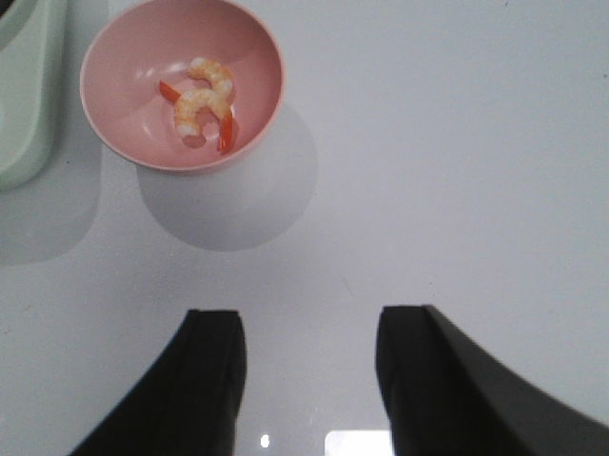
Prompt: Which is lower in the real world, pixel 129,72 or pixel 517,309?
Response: pixel 517,309

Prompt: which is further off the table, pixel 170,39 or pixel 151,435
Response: pixel 151,435

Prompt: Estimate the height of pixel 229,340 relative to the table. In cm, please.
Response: 23.7cm

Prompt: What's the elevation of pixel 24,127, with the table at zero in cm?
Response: 6.0cm

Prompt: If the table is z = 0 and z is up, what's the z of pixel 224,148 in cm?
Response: 1.7cm

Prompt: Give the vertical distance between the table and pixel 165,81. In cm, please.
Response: 1.5cm

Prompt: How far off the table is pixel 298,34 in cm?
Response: 0.0cm

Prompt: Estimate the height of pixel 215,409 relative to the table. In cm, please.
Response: 25.4cm

